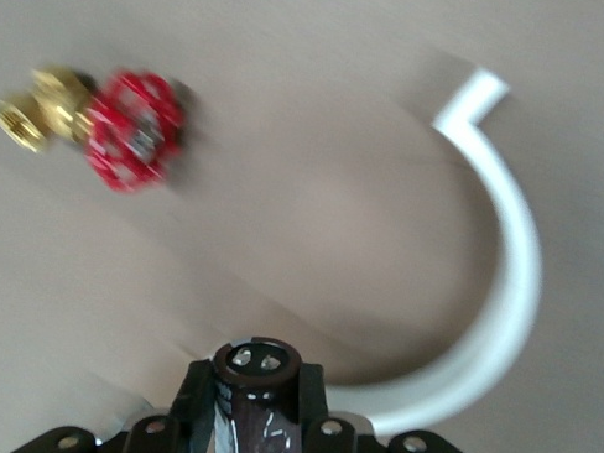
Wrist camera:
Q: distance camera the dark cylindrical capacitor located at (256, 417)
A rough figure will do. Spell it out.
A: fifteen centimetres
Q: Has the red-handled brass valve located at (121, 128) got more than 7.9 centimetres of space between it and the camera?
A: yes
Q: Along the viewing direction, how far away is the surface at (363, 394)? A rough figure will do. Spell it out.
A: twenty-four centimetres
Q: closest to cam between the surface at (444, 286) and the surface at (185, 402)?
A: the surface at (185, 402)
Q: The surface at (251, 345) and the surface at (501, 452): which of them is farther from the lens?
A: the surface at (501, 452)
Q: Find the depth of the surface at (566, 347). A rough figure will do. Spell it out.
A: twenty-two centimetres
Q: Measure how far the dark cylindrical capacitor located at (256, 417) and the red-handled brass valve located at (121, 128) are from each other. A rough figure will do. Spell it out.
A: twelve centimetres
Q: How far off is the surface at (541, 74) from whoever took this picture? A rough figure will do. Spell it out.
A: eighteen centimetres
